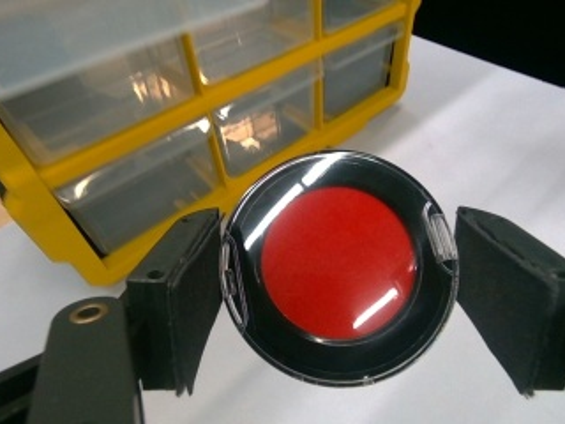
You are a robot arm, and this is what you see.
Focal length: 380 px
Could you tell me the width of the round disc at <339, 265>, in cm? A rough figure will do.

Just about 5 centimetres.

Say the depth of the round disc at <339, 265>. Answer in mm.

About 83 millimetres from the camera.

